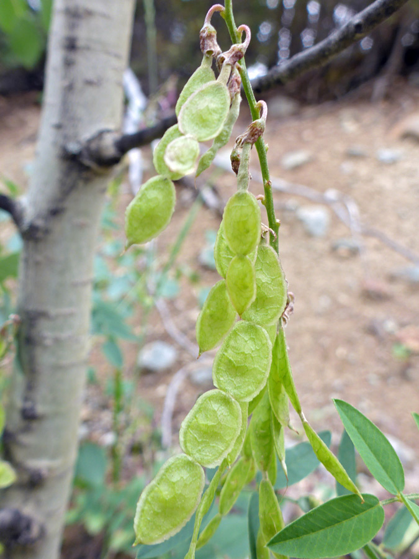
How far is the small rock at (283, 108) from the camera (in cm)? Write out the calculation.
Opposite edges: (267, 107), (299, 107)
Real span ≈ 6.0 cm
Span in pixels = 299 - 267 = 32 px
Focal length ≈ 470 px
Distance from the camera = focal length · real span / span in pixels = 470 · 6.0 / 32 = 88.1 cm
